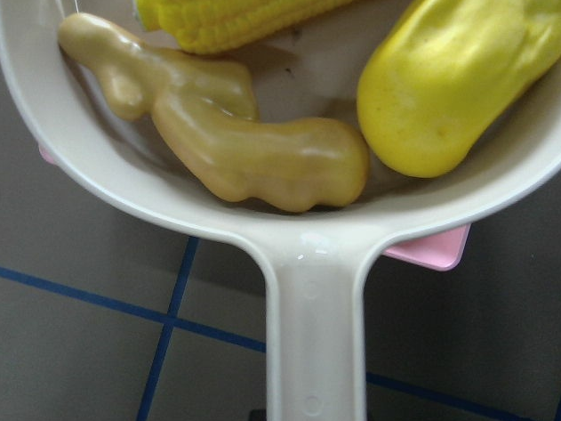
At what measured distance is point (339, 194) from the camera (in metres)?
0.161

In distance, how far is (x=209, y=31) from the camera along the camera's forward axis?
6.27 inches

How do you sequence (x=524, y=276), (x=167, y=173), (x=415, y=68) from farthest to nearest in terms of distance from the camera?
(x=524, y=276) → (x=167, y=173) → (x=415, y=68)

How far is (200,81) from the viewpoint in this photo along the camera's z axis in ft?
0.529

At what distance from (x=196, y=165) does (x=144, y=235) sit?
27.3cm

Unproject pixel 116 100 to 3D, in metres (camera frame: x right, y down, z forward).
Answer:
(-0.064, -0.043, 0.162)

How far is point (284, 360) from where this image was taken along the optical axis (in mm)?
121

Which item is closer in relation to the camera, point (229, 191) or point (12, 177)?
point (229, 191)

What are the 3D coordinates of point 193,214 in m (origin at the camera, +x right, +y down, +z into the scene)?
(-0.031, 0.001, 0.146)

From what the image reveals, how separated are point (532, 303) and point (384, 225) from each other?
0.349m

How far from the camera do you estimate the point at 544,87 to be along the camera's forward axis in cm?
15.7

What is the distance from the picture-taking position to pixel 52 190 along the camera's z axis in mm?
408

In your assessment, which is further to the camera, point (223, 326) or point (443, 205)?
point (223, 326)

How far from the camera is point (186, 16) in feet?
0.505

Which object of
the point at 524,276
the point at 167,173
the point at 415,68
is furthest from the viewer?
the point at 524,276

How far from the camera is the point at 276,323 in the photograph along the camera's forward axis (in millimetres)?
123

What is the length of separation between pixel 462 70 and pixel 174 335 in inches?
14.10

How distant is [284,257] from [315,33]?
0.104 metres

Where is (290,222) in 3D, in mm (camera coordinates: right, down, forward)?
(4, 4, 150)

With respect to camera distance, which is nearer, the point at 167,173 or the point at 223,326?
the point at 167,173

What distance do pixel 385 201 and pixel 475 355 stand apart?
1.055 ft

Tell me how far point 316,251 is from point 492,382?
0.375 m

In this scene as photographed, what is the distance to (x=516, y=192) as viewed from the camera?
0.135 metres
